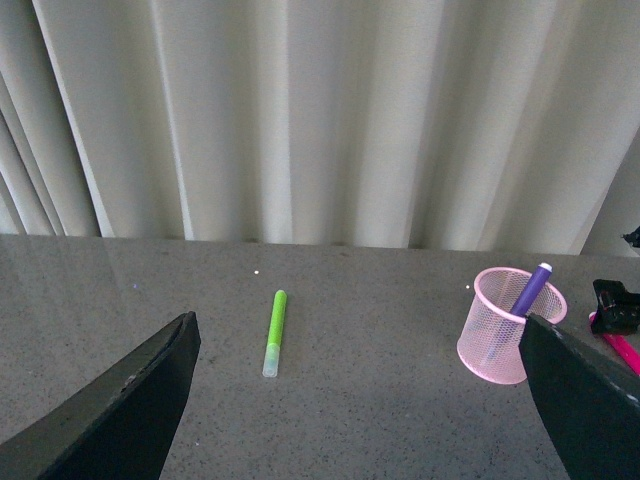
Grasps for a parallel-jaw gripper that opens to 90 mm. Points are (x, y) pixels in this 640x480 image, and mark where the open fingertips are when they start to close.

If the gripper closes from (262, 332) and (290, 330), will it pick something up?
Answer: Yes

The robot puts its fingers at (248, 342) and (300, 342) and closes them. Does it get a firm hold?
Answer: Yes

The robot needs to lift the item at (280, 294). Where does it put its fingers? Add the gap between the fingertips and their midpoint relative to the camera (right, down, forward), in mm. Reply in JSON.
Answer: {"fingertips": [[261, 330], [291, 331]], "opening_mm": 35, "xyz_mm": [-52, 102, 480]}

